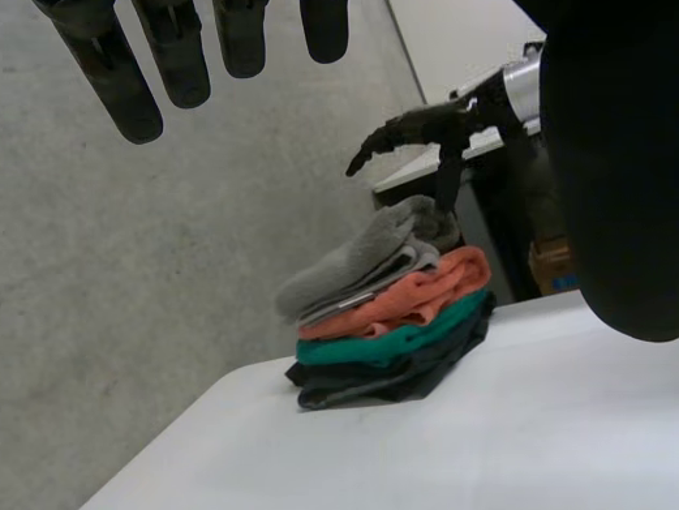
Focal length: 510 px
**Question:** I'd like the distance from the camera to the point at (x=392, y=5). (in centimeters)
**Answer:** 254 cm

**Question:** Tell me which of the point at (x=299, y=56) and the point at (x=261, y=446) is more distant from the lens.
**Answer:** The point at (x=299, y=56)

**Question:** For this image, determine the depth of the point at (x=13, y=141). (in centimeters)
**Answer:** 73 cm

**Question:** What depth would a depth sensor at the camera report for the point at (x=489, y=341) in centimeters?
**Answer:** 63 cm

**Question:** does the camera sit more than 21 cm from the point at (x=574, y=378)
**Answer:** Yes

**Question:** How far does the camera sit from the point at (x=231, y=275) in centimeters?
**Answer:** 105 cm

